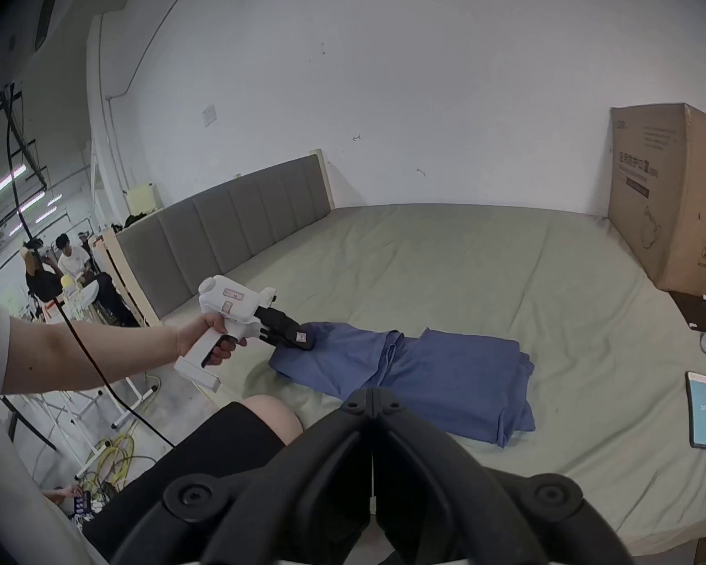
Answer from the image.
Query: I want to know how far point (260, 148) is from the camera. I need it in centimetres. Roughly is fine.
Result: roughly 163 centimeters
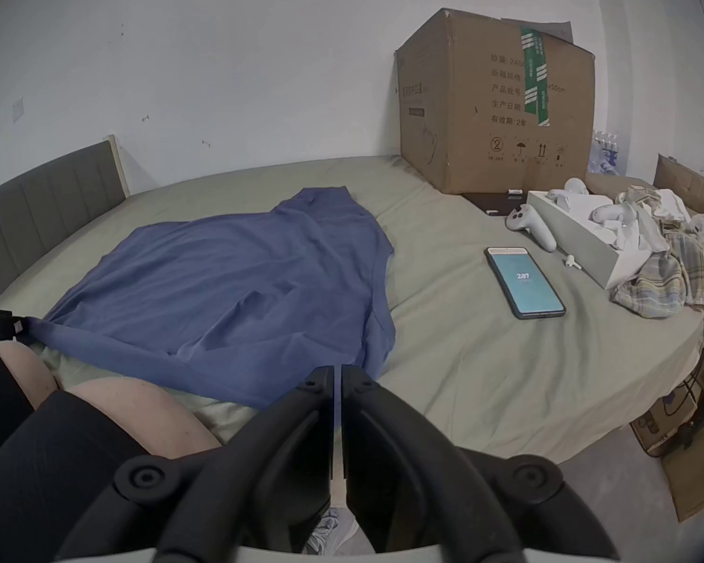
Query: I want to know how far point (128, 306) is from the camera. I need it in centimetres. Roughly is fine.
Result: roughly 32 centimeters
